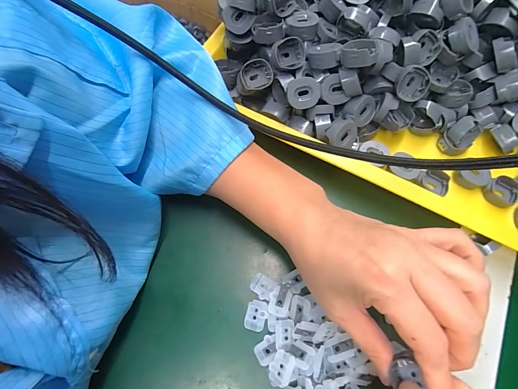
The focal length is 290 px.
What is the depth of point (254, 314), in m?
0.226
